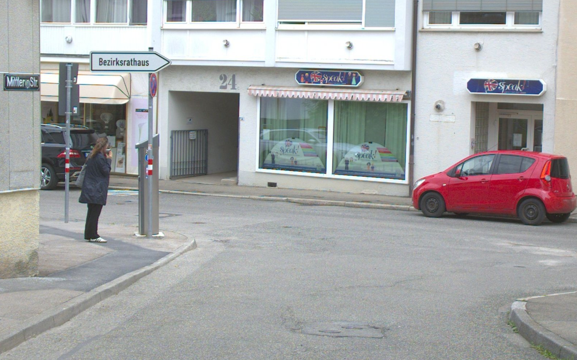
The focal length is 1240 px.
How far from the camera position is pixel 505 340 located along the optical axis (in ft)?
39.0

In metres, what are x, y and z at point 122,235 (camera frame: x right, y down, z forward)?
(-3.03, 1.00, 22.59)

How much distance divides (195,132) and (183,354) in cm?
2748

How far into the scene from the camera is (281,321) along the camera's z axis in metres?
12.0

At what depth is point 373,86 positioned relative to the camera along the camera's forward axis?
107 ft

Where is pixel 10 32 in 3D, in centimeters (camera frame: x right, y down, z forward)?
(-293, -154, 1307)

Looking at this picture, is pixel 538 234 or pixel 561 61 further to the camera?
pixel 561 61

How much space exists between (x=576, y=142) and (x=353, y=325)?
18.7 metres

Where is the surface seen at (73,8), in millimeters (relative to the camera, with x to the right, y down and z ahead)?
(-6673, -5283, 38509)

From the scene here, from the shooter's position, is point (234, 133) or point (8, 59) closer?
point (8, 59)

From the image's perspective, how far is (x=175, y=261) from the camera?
58.7 feet

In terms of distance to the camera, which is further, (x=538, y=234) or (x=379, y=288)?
(x=538, y=234)

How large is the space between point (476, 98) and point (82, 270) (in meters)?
17.4

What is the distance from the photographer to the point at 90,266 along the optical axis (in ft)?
53.4

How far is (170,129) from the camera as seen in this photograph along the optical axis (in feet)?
119

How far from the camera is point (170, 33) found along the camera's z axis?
35.7 meters

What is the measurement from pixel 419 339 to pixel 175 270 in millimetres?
6321

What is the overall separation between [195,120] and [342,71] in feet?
19.7

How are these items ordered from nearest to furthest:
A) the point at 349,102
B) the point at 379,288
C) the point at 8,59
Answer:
1. the point at 8,59
2. the point at 379,288
3. the point at 349,102

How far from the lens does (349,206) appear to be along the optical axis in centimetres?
3107

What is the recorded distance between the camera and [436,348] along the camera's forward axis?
10.9 meters

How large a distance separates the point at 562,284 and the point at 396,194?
14.9 meters

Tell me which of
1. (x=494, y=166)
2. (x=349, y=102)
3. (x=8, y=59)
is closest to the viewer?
(x=8, y=59)
